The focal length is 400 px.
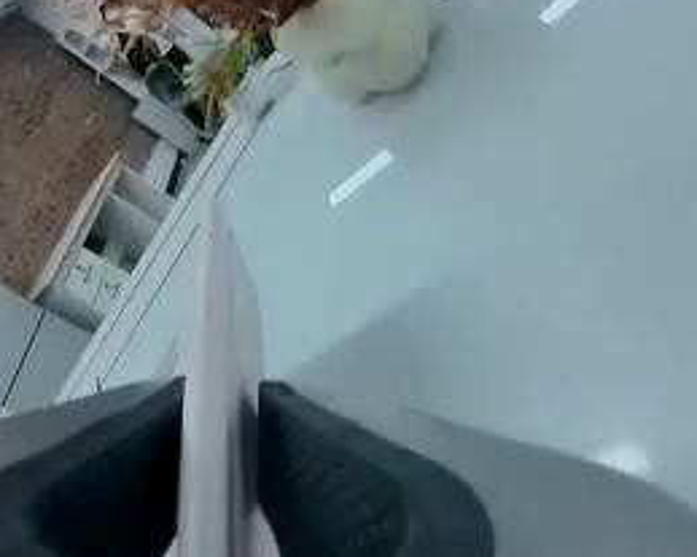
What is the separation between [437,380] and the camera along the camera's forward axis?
15.6cm

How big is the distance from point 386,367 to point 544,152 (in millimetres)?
109

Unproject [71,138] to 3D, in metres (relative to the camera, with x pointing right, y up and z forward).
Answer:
(-2.311, 1.125, 2.748)

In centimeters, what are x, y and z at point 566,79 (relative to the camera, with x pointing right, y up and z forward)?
(10.3, 8.3, 16.7)

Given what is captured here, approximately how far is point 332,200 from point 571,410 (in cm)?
17.8

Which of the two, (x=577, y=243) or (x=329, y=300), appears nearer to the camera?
(x=577, y=243)

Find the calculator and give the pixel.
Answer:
(216, 318)

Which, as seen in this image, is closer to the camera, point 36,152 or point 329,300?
point 329,300

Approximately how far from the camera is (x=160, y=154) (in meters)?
3.615

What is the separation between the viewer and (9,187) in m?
2.121

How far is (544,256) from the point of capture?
0.148 m

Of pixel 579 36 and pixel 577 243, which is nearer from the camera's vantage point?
pixel 577 243

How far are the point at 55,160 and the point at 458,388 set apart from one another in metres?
3.444

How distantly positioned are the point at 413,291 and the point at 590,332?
74mm

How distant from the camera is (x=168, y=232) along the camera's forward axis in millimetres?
454

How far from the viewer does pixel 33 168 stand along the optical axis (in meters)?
2.337

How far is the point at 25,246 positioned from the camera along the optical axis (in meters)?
2.103

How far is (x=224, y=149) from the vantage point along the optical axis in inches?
18.34
